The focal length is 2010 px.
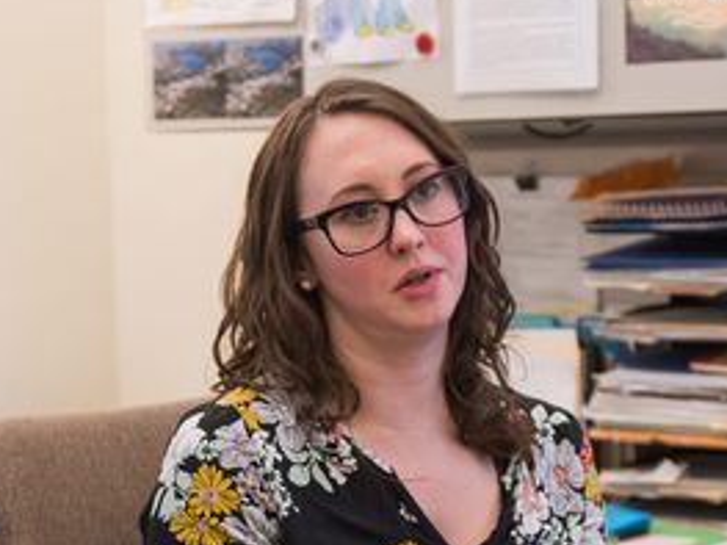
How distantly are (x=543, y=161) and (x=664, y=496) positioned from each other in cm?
53

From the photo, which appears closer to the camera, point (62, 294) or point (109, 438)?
point (109, 438)

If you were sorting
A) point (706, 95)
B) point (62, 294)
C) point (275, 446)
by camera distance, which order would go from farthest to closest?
point (62, 294) > point (706, 95) > point (275, 446)

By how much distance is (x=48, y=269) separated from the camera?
3.15 m

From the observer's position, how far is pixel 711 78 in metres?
2.12

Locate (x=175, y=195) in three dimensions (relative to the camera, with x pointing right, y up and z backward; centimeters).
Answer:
(-29, 12, -316)

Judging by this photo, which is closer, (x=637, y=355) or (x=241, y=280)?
(x=241, y=280)

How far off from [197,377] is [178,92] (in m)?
0.72

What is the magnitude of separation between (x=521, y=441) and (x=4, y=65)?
1508mm

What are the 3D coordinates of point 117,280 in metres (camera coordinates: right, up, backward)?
(-0.40, -0.01, -3.25)

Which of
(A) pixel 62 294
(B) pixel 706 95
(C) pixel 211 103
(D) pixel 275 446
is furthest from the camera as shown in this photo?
(A) pixel 62 294

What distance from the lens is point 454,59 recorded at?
2299mm

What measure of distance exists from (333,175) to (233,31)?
2.44 feet

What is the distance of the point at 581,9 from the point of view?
2.20m

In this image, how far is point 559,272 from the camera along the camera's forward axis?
258 centimetres

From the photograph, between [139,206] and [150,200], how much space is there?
3 cm

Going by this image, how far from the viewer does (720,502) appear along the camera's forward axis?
2280 millimetres

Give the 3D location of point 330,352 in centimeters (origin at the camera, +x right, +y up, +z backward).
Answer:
(-3, -7, -178)

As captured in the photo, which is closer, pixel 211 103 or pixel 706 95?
pixel 706 95

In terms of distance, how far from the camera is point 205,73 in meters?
2.52

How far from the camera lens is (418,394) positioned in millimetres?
1796

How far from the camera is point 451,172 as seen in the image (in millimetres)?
1800

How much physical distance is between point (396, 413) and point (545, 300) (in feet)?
2.75
